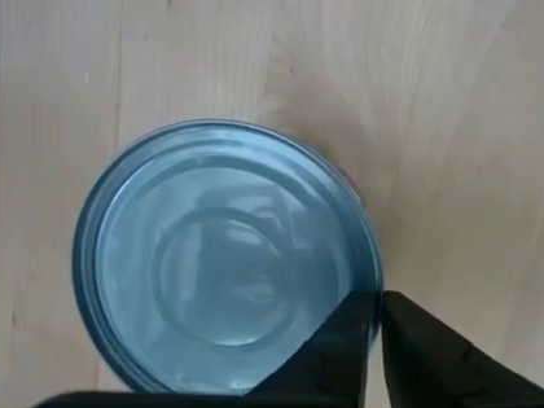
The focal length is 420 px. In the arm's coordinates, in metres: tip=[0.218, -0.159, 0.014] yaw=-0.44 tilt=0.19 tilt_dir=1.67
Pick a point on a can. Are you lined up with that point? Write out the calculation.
Can: at (224, 251)
Going straight down, the gripper lands at: (361, 282)
Gap right in the picture ≈ -0.034 m
Gap up in the picture ≈ 0.016 m
Picture right, in the arm's axes = (cos(yaw), sin(yaw)) = (cos(-0.44), sin(-0.44)) = (0.905, -0.426)
Picture up, in the arm's axes = (-sin(yaw), cos(yaw)) = (0.426, 0.905)
Move = gap right × picture right + gap up × picture up = -0.034 × (0.905, -0.426) + 0.016 × (0.426, 0.905) = (-0.024, 0.029) m
Goal = tip + move = (0.218, -0.159) + (-0.024, 0.029) = (0.194, -0.130) m
Distance to move = √((-0.024)² + 0.029²) = 0.038 m
Lined up (within 0.02 m)? 0.038 ≥ 0.02, so no
